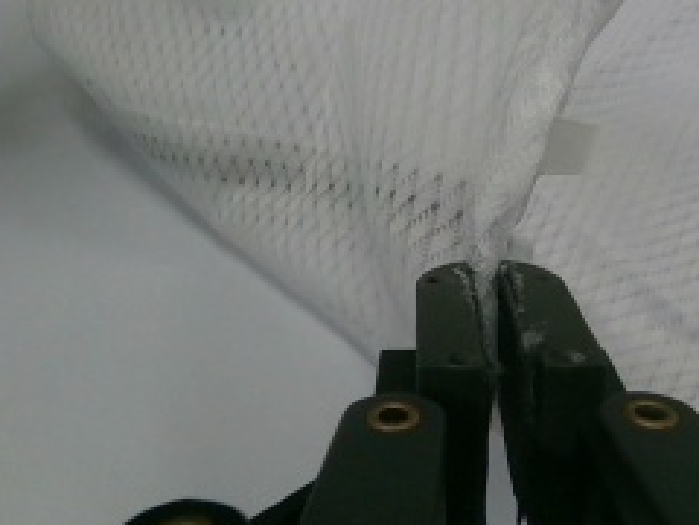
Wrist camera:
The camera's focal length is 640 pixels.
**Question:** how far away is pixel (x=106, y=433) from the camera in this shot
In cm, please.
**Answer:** about 22 cm

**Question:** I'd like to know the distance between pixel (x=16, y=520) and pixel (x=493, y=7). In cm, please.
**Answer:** about 21 cm

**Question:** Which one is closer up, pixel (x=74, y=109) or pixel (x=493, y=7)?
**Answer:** pixel (x=493, y=7)

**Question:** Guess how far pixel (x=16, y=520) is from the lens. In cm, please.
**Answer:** about 21 cm

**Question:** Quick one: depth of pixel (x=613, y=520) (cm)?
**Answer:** about 6 cm

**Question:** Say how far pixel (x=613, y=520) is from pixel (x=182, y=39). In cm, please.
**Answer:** about 21 cm

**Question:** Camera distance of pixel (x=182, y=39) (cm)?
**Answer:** about 23 cm

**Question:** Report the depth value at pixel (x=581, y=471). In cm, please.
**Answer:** about 7 cm

